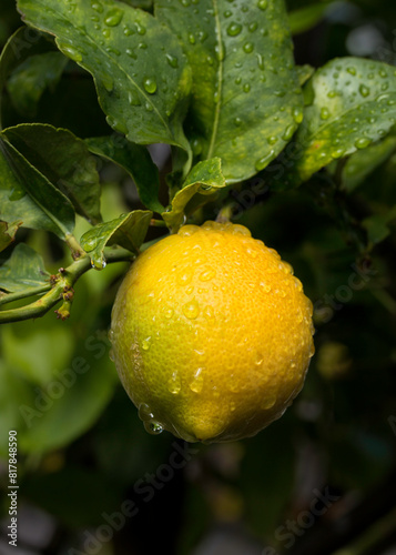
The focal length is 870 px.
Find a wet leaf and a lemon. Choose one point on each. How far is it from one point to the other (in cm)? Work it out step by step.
Wet leaf: at (61, 163), depth ~ 30.8 cm
Lemon: at (212, 334), depth ~ 27.3 cm
Gap across the image ~ 7.9 cm
Depth gap = 30.8 - 27.3 = 3.5 cm
Straight-line distance = sqrt(gap across the image**2 + depth gap**2) = sqrt(7.9**2 + 3.5**2) = 8.6 cm
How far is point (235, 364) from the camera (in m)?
0.275
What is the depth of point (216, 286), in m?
0.280
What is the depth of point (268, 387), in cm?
28.2
